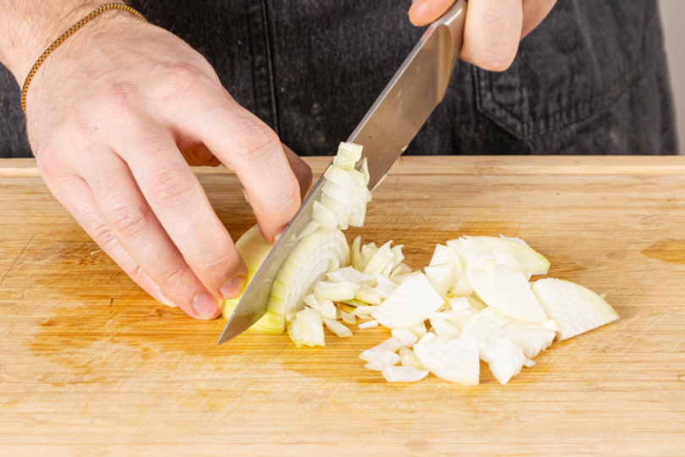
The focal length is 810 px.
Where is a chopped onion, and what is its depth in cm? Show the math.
Location: (572, 307)
Edges: (533, 289), (608, 322)
Size in pixels = √((608 − 533)² + (322 − 289)²) = 82 px
True size ≈ 4.5 cm
Depth = focal length × true size / size in pixels = 810 × 4.5 / 82 = 44.5 cm
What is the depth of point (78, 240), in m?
0.52
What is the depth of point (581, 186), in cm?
57.8
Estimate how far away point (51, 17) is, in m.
0.50
